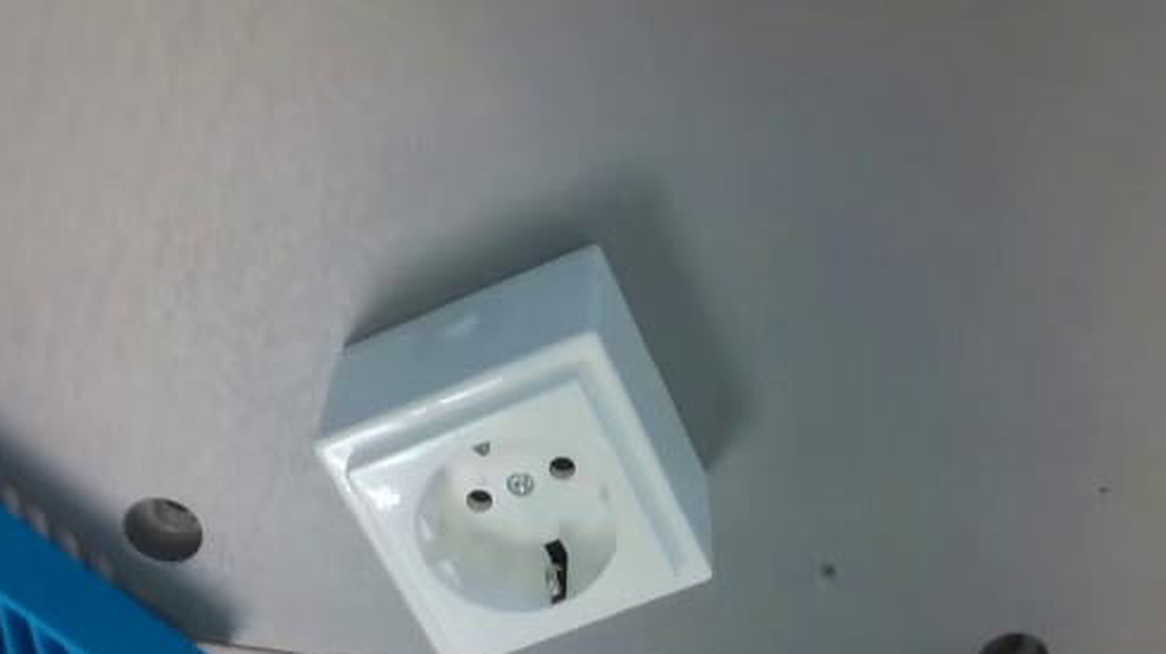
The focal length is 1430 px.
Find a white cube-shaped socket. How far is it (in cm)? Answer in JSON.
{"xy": [508, 450], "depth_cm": 29.3}
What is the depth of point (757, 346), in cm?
31.9
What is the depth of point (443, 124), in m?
0.295
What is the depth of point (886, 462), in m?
0.334
